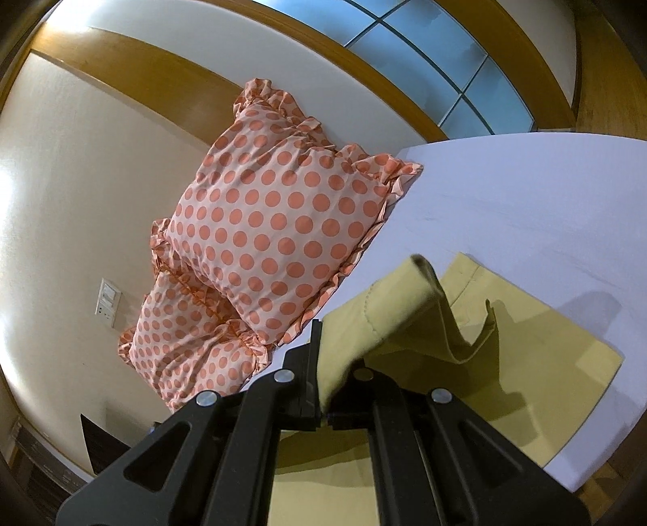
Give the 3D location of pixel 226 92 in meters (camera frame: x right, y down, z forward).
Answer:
(-0.231, -0.412, 0.461)

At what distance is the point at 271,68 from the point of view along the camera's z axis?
17.84 inches

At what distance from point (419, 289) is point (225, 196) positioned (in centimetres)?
43.4

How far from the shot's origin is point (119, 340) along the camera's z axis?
62.7cm

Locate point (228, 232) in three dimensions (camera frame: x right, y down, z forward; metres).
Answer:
(-0.167, -0.056, 0.416)

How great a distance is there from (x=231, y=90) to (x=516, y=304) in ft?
2.157

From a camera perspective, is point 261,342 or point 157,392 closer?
point 261,342

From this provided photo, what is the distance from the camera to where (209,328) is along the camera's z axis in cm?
57.5

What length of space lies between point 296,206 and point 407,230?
0.576 feet

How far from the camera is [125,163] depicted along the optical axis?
476 millimetres

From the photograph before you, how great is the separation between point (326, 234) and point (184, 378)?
1.764ft

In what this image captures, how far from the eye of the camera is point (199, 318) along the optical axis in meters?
0.569

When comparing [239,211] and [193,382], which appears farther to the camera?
[193,382]

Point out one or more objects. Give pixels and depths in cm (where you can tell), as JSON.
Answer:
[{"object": "light switch", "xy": [107, 302]}, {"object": "pants", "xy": [387, 307], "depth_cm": 6.7}]

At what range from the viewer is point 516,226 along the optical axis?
6.70 inches

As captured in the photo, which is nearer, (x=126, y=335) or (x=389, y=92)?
(x=389, y=92)

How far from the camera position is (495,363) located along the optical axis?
0.417 ft

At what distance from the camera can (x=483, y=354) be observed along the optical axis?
138 millimetres
